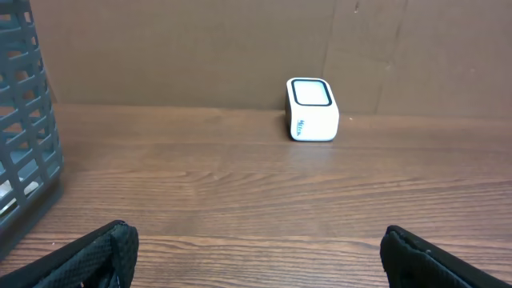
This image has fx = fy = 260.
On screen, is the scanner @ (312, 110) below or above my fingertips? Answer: above
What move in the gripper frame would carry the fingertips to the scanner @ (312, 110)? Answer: 9.8 cm to the right, 8.0 cm down, 38.1 cm forward
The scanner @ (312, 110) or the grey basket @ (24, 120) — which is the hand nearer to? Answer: grey basket
